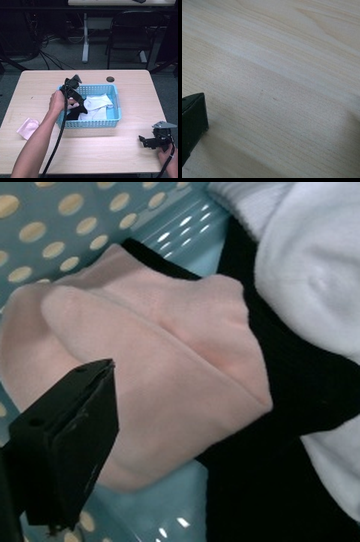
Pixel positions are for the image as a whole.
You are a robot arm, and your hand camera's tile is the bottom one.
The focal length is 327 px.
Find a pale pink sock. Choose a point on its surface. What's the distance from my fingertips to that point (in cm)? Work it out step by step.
Where the fingertips would meet: at (242, 383), depth ≈ 11.4 cm
Pale pink sock: at (144, 368), depth ≈ 12.2 cm
Ahead = object depth - fingertip depth = 12.2 - 11.4 = 0.8 cm
Right of the fingertips ≈ -3.6 cm
Down from the fingertips ≈ -0.5 cm
Straight-line distance = sqrt(ahead^2 + right^2 + down^2) = sqrt(0.8^2 + (-3.6)^2 + (-0.5)^2) = 3.7 cm
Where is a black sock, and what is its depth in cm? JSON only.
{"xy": [287, 407], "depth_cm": 13.0}
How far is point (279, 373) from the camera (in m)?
0.131
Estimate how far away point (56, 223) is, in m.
0.107
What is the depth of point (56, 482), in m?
0.064
